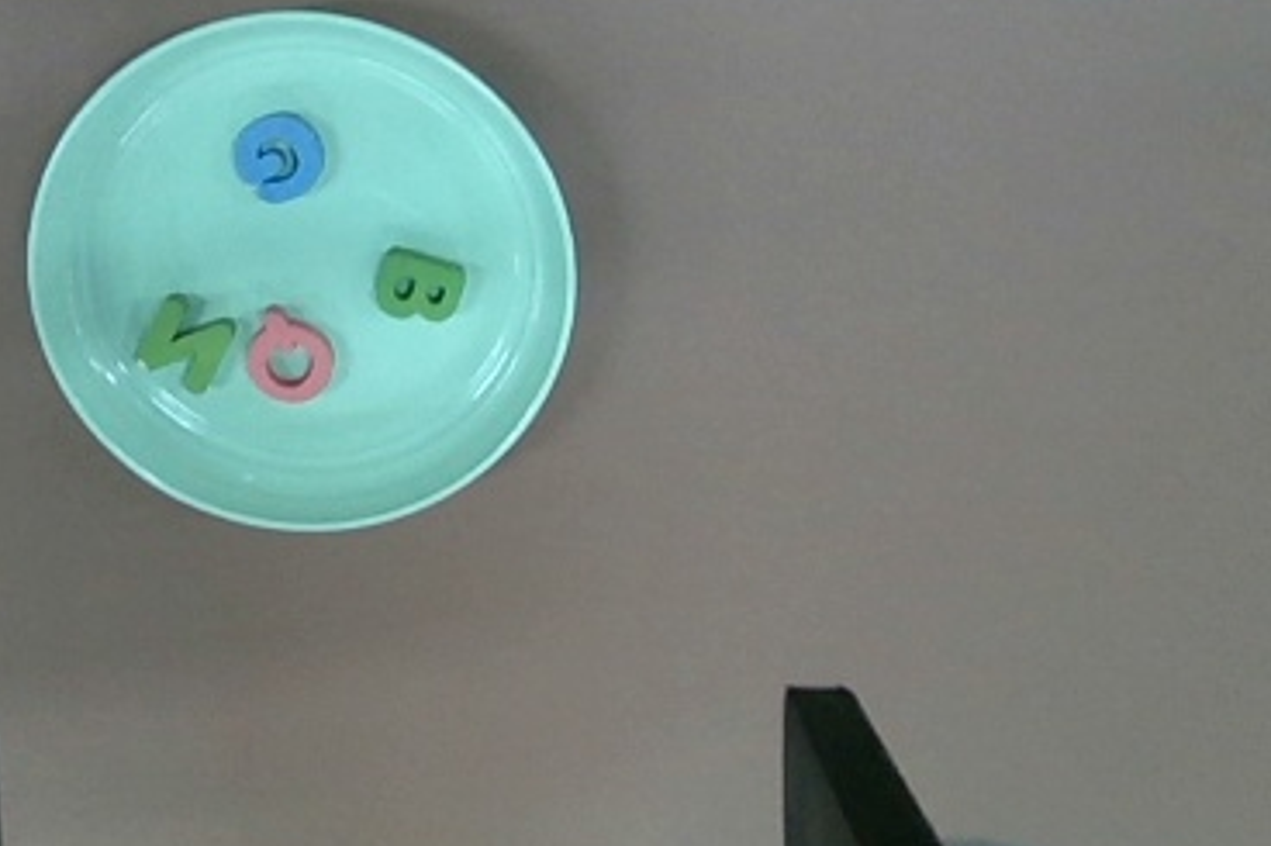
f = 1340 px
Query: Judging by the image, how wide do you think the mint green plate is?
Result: 197 millimeters.
